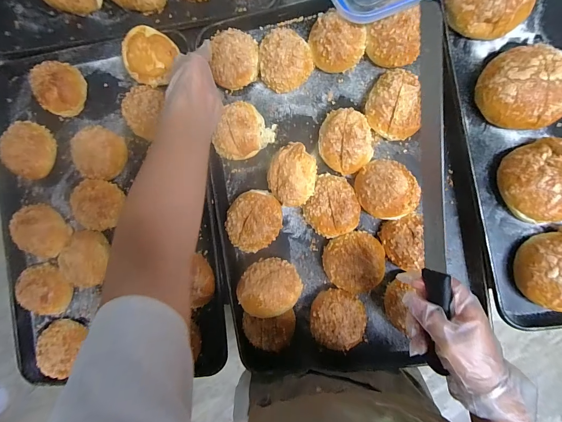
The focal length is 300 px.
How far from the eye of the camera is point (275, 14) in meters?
0.499

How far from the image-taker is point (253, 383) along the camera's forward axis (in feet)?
1.633

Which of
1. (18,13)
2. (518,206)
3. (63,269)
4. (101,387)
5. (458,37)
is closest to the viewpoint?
(101,387)

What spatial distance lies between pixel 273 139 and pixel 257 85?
100 millimetres

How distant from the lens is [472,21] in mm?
430

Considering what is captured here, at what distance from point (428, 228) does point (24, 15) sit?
79.8 centimetres

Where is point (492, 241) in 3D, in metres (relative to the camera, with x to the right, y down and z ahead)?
(0.321, 0.047, 0.451)

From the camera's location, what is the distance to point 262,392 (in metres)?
0.467

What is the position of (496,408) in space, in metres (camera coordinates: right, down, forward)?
(0.197, 0.180, 0.272)

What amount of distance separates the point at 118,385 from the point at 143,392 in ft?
0.056

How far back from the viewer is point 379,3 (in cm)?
44.3

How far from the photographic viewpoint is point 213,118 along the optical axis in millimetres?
390

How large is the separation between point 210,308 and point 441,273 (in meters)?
0.379

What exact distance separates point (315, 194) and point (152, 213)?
0.829 ft

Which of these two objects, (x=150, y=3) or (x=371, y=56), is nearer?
(x=371, y=56)

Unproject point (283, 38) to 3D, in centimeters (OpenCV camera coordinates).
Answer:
(0.3, -27.0, 46.8)

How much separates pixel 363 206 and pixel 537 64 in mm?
290

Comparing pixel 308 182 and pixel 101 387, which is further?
pixel 308 182

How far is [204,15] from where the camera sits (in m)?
0.535

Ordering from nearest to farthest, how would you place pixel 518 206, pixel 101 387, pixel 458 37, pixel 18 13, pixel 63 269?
pixel 101 387
pixel 518 206
pixel 458 37
pixel 63 269
pixel 18 13

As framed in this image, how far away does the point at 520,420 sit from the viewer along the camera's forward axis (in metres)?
0.270

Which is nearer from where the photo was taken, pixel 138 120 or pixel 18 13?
pixel 138 120

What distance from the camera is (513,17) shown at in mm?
417
